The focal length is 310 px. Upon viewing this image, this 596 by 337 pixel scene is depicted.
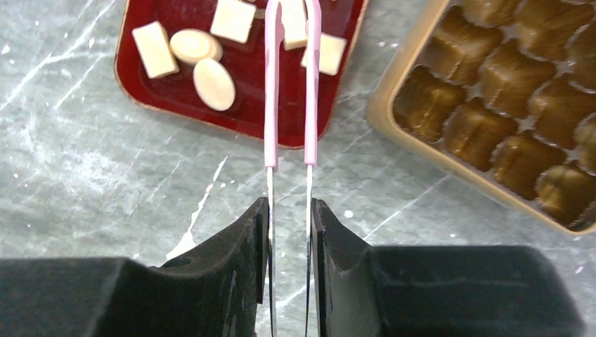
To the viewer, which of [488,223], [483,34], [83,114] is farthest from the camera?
[488,223]

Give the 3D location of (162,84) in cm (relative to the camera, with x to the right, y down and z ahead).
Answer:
(-11.4, -6.7, 24.5)

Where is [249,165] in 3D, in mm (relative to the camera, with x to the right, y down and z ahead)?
(-46, -2, 260)

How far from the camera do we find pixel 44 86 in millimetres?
246

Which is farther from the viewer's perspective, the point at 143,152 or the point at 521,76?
the point at 143,152

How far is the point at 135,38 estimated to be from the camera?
0.225 m

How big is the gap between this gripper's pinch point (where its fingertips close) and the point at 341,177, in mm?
122

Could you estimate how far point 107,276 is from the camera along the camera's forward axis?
0.033m

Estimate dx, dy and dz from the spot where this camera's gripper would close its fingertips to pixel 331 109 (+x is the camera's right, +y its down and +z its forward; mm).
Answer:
(27, -63, 84)

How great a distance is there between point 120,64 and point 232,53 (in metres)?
0.084

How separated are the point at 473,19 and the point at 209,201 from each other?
24.1 cm

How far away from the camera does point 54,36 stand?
0.240 m

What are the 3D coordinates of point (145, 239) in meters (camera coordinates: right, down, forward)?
(-0.139, 0.064, 0.268)

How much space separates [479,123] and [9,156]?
389mm

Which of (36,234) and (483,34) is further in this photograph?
(36,234)

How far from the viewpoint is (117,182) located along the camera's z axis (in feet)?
0.851

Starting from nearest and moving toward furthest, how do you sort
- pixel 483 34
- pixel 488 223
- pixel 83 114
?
pixel 483 34 → pixel 83 114 → pixel 488 223

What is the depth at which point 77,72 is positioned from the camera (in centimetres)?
24.5

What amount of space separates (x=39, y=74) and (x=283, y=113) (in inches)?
7.86

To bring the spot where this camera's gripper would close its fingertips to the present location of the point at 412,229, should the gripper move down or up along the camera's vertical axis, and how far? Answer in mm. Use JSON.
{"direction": "down", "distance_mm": 37}

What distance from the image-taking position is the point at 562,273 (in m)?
0.285

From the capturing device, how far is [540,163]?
0.223m

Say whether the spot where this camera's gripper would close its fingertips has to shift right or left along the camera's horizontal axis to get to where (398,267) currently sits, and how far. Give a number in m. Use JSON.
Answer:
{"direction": "right", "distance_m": 0.016}

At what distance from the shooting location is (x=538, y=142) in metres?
0.217

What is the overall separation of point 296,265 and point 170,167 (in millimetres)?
140

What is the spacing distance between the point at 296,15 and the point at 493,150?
0.572 ft

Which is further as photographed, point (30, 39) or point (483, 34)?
point (30, 39)
